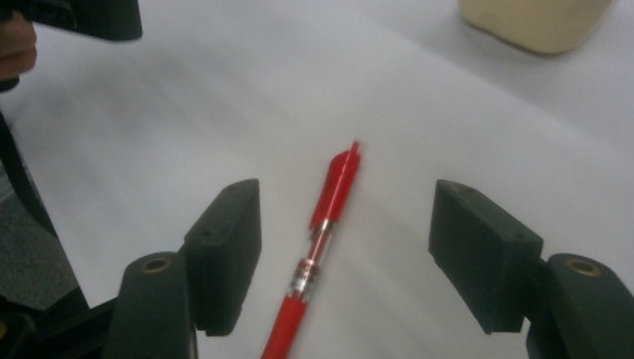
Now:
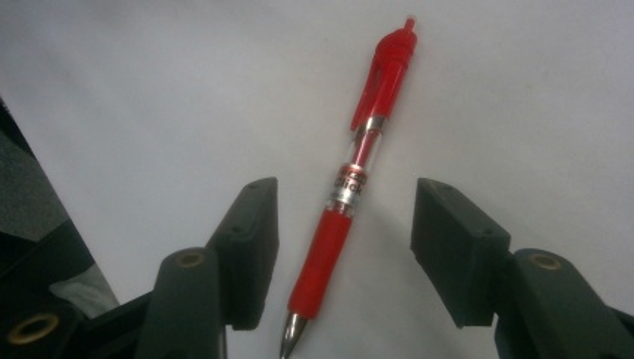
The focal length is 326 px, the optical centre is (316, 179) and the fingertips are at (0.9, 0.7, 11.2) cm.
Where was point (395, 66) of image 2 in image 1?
[343, 180]
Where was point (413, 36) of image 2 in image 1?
[358, 157]
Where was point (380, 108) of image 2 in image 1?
[332, 212]
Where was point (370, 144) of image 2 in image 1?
[322, 242]
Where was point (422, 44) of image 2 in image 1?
[367, 159]
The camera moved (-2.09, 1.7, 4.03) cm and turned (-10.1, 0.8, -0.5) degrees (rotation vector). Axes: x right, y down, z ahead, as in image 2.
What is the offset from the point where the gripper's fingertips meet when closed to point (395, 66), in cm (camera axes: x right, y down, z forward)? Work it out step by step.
Same point in image 1: (343, 180)
Lens distortion: small
Without the rotation = (343, 180) rotated by (10.1, -0.8, 0.5) degrees = (339, 122)
Disparity in x = 339 − 395 = -56 px
Pixels from centre = 339 − 316 = 23 px
Depth = (focal length × move right − pixels from centre × move ahead) / disparity = (326 × (-2.09) − 23 × 4.03) / (-56) = (-681.34 − 92.69) / (-56) = -774.03 / (-56) = 13.8 cm
Right of the camera = (x − centre x) × depth / focal length = (395 − 316) × 13.8 / 326 = 3.3 cm
Down from the camera = (y − centre y) × depth / focal length = (66 − 179) × 13.8 / 326 = -4.8 cm
Offset = (right, down, depth) − fingertips = (3.3, -4.8, 13.8) − (0.9, 0.7, 11.2) = (2.4, -5.5, 2.6) cm
Between the fingers? no
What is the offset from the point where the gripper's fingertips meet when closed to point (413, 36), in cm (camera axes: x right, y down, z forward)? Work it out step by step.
Same point in image 1: (358, 157)
Lens distortion: small
Without the rotation = (358, 157) rotated by (10.1, -0.8, 0.5) degrees = (355, 98)
Disparity in y = 98 − 36 = 62 px
Pixels from centre = 98 − 179 = -81 px
Depth = (focal length × move down − pixels from centre × move ahead) / disparity = (326 × 1.7 − (-81) × 4.03) / 62 = (554.2 − (-326.43)) / 62 = 880.63 / 62 = 14.2 cm
Right of the camera = (x − centre x) × depth / focal length = (413 − 316) × 14.2 / 326 = 4.2 cm
Down from the camera = (y − centre y) × depth / focal length = (36 − 179) × 14.2 / 326 = -6.2 cm
Offset = (right, down, depth) − fingertips = (4.2, -6.2, 14.2) − (0.9, 0.7, 11.2) = (3.3, -6.9, 3.0) cm
Between the fingers? no
